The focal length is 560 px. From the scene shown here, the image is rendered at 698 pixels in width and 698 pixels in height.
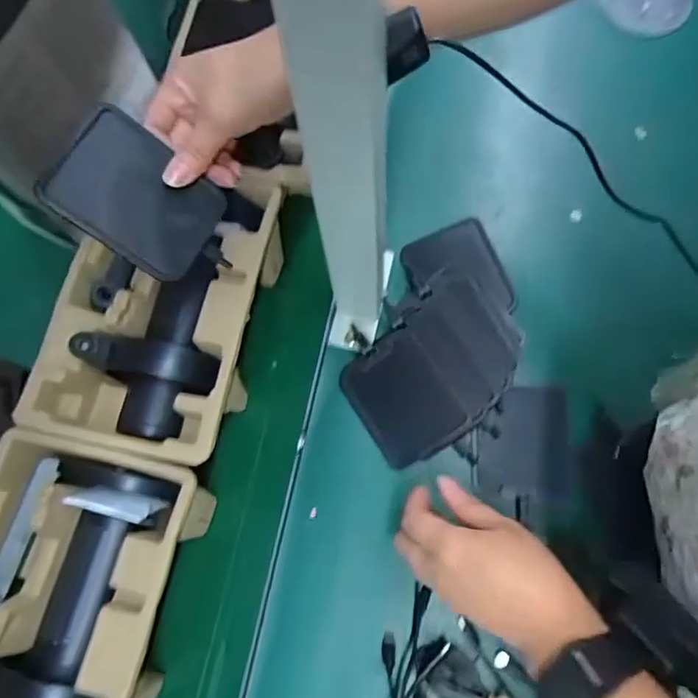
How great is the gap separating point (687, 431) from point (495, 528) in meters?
0.140

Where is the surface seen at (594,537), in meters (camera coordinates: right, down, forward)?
(0.186, 0.143, 0.424)

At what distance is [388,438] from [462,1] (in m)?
0.322

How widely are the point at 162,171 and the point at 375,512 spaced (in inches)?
12.69

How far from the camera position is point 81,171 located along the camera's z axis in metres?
0.348

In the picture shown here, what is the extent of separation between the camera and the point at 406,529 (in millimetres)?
378

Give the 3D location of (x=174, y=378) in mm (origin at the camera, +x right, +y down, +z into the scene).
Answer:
(-127, 21, 406)

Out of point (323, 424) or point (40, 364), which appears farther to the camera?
point (323, 424)

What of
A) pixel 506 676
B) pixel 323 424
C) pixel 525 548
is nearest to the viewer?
pixel 525 548

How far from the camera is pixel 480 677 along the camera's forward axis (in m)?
0.419

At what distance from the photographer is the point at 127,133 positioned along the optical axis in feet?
1.182

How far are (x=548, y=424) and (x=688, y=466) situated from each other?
0.137m

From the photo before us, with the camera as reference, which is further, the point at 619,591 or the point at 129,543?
the point at 129,543

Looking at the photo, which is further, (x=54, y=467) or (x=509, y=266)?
(x=509, y=266)

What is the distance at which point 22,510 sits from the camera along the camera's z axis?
391mm

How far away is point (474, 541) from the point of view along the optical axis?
0.342m

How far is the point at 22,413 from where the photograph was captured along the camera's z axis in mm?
396

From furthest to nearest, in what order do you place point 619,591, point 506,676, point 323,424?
point 323,424 → point 506,676 → point 619,591

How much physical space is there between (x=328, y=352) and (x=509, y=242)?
210 mm

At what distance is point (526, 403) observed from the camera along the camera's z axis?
1.561 feet

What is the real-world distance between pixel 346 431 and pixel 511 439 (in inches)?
5.62

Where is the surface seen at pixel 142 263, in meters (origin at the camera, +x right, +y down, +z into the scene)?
(-0.135, -0.055, 0.364)

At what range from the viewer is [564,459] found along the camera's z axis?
45.7 centimetres
